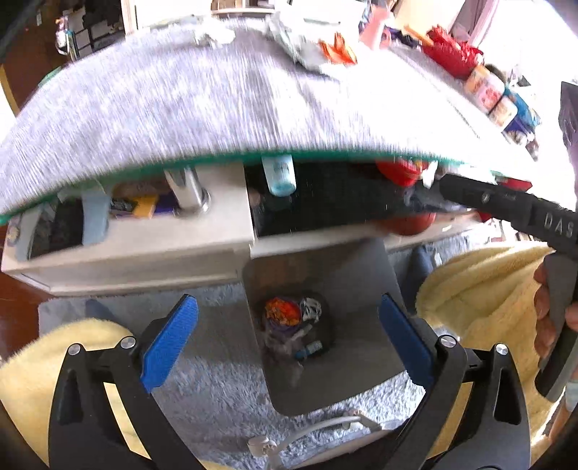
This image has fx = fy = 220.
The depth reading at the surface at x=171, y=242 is 24.6 cm.
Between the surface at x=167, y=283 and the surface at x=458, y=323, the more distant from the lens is the surface at x=167, y=283.
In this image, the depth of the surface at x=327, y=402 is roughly 18.9 cm.
